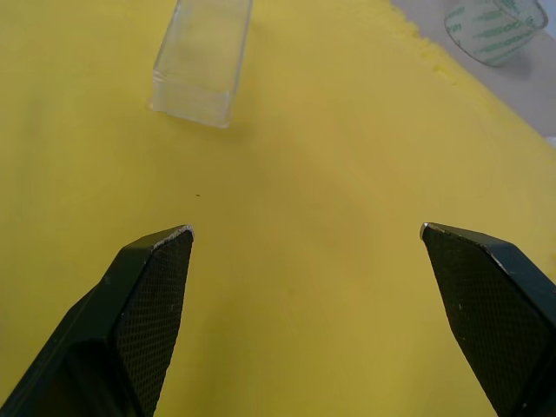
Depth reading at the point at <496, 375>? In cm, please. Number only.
7.0
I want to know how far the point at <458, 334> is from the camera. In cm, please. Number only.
8.4
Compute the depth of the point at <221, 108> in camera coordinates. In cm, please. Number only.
15.5
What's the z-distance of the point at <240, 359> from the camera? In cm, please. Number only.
9.6
